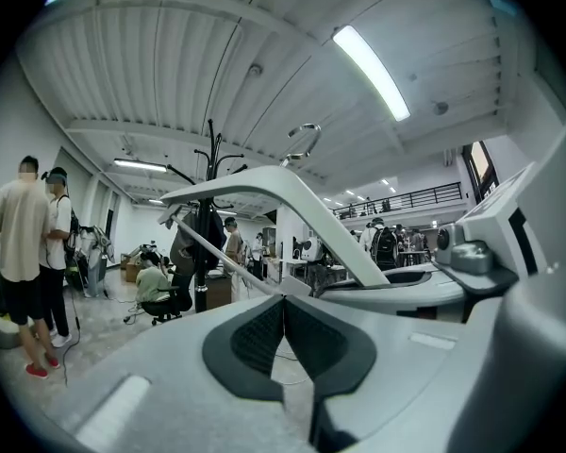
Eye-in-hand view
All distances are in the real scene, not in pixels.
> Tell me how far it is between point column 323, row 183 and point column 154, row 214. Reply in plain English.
Measured in 3D, the distance from point column 323, row 183 to point column 154, row 214 is 534 centimetres.
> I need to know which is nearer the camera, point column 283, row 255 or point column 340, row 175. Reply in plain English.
Between point column 283, row 255 and point column 340, row 175, the one that comes first in depth is point column 340, row 175.
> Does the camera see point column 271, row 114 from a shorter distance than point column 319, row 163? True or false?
true
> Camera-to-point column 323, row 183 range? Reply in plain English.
Looking through the camera, point column 323, row 183 is about 352 centimetres away.
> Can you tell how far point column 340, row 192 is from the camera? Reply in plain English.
The distance between the lens and point column 340, row 192 is 376 centimetres.
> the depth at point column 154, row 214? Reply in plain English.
The distance from the camera to point column 154, row 214 is 376 centimetres.
